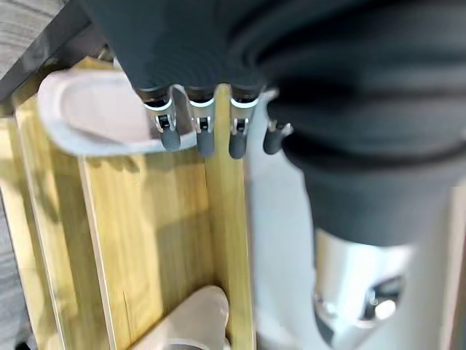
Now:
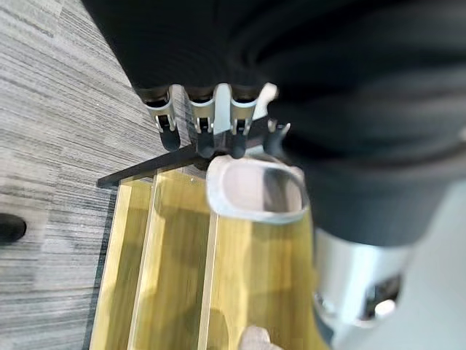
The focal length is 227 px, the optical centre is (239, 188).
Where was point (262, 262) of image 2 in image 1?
[168, 193]
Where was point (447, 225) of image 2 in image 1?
hidden
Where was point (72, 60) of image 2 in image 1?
out of view
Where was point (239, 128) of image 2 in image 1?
moved
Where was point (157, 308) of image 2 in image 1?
[65, 257]
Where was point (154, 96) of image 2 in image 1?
on the gripper
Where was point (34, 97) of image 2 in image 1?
out of view
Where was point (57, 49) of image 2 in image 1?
out of view
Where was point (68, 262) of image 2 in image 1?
out of view
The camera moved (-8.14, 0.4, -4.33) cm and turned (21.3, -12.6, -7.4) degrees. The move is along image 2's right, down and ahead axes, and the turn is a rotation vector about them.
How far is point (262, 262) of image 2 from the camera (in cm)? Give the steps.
Match in image 1: (168, 193)
Lens distortion: small
Corrected for the turn = (168, 193) rotated by (-21.3, 12.6, 7.4) degrees = (212, 274)
Parallax in x = 212 − 262 = -50 px
Pixels from centre = 212 − 239 = -27 px
Depth = (focal length × move right − pixels from centre × move ahead) ÷ parallax = (227 × (-8.14) − (-27) × (-4.33)) ÷ (-50) = (-1847.78 − 116.91) ÷ (-50) = -1964.69 ÷ (-50) = 39.3 cm
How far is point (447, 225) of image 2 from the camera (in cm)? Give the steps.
Match in image 1: hidden, so can't triangulate
Depth by eye ≈ 31.8 cm
